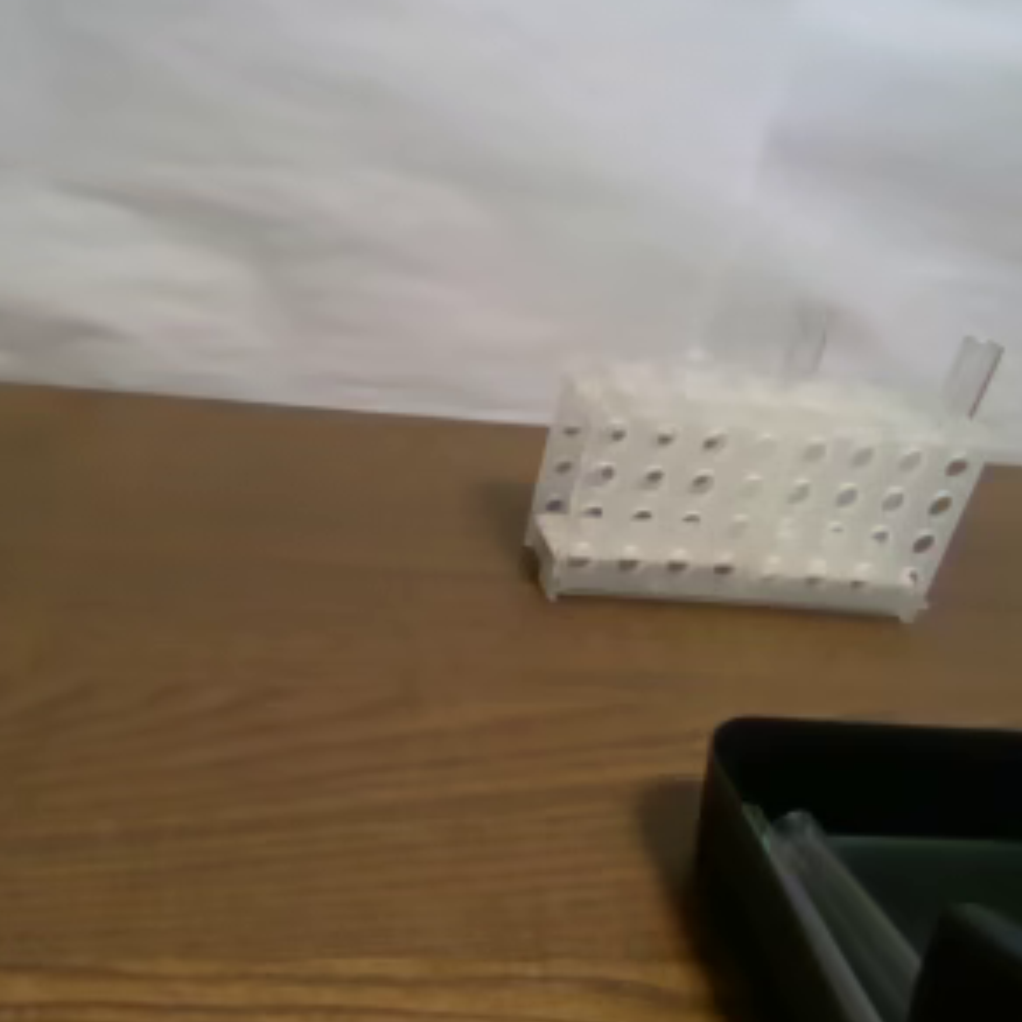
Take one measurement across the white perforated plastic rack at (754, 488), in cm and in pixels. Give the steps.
Real size ≈ 18.5 cm
Edges: (544, 455), (974, 481)
Apparent size = sqrt((974 - 544)^2 + (481 - 455)^2) = 431 px
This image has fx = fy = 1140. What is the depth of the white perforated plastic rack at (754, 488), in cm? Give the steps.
Distance = focal length * real size / apparent size = 1140 * 18.5 / 431 = 48.9 cm
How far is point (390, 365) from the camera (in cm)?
63.4
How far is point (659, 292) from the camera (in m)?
0.62
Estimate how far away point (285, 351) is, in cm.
62.3
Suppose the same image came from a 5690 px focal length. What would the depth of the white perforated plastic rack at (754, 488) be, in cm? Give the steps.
Distance = focal length * real size / apparent size = 5690 * 18.5 / 431 = 244.2 cm
